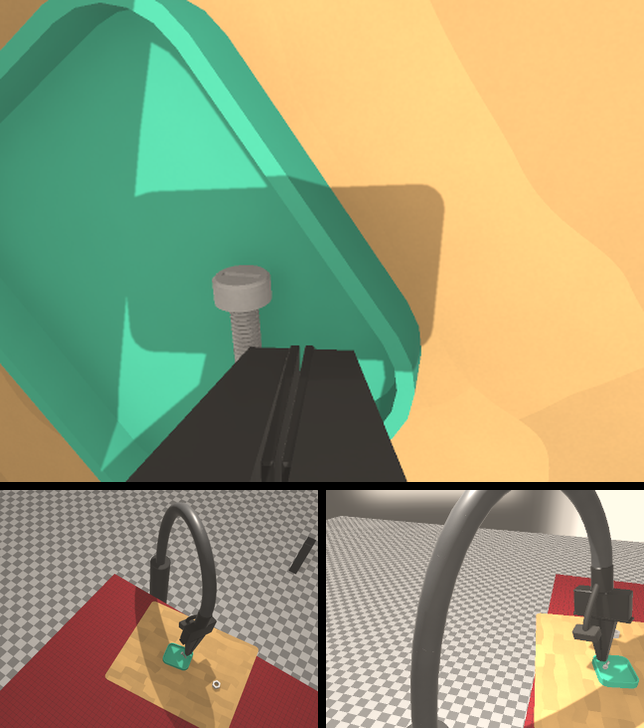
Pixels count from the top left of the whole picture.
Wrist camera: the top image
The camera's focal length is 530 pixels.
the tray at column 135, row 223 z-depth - 11.4 cm
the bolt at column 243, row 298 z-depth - 10.1 cm
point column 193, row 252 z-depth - 11.3 cm
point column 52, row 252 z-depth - 12.3 cm
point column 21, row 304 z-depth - 13.1 cm
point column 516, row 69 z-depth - 8.8 cm
